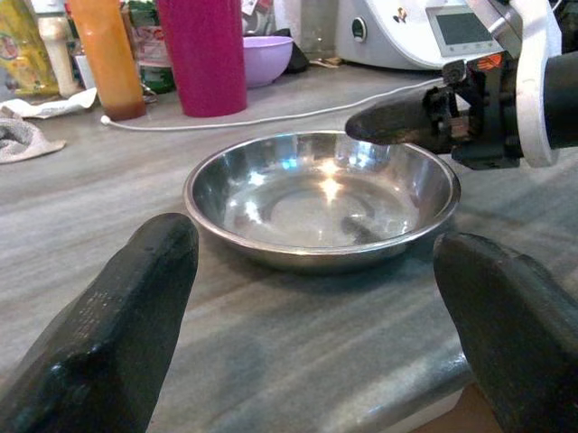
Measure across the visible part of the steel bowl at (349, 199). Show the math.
Actual size: about 13.3 cm
Opposite edges: (190, 212), (460, 191)
Size in the image = sqrt((460 - 190)^2 + (212 - 191)^2) = 271 px
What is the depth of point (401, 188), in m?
0.236
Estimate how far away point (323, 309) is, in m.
0.163
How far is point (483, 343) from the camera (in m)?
0.079
